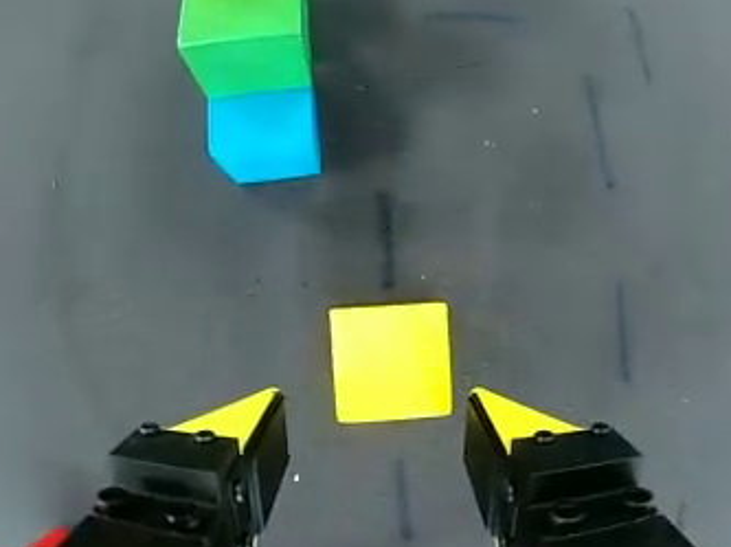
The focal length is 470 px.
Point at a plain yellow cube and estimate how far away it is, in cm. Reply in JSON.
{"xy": [389, 348], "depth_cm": 11.4}
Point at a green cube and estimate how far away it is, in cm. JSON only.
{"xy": [242, 23], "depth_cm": 9.8}
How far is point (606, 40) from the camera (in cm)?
16.9
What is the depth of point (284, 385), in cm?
14.0
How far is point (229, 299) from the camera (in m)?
0.143
